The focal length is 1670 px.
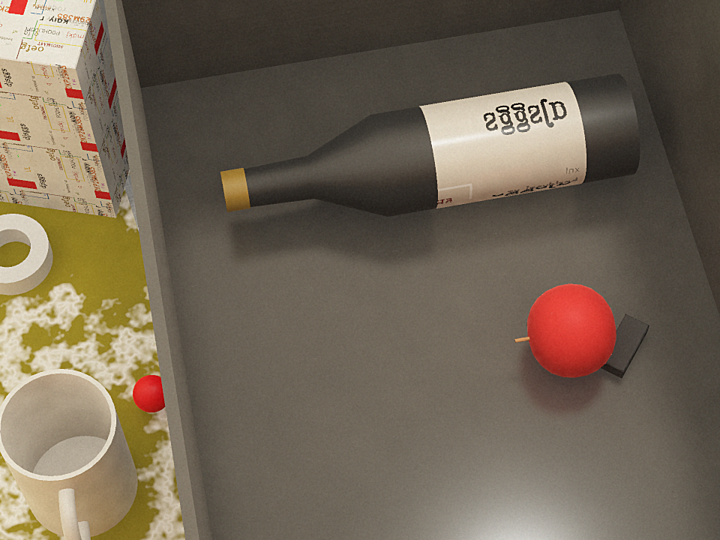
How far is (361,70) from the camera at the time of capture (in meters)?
1.31

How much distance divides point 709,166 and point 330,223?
0.919ft

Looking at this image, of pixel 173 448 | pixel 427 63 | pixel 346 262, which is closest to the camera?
pixel 173 448

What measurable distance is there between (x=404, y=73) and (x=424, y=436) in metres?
0.31

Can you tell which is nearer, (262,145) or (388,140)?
(388,140)

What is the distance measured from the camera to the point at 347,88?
4.277 ft

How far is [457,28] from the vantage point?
1317mm

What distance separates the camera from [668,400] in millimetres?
1177

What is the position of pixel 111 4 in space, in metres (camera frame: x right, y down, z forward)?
(-0.160, -0.170, 1.074)

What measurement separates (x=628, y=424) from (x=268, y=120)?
14.28 inches

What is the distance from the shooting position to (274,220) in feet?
4.09

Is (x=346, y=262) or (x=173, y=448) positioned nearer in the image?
(x=173, y=448)

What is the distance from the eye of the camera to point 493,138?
3.919ft

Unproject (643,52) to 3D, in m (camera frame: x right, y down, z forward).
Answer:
(0.218, -0.168, 1.288)

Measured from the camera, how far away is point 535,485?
1.15m

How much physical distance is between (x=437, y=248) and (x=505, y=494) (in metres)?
0.20

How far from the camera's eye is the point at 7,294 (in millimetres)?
1223

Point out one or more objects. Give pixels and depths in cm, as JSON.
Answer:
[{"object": "block", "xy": [625, 345], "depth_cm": 118.4}, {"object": "ball", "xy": [149, 394], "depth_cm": 115.8}]
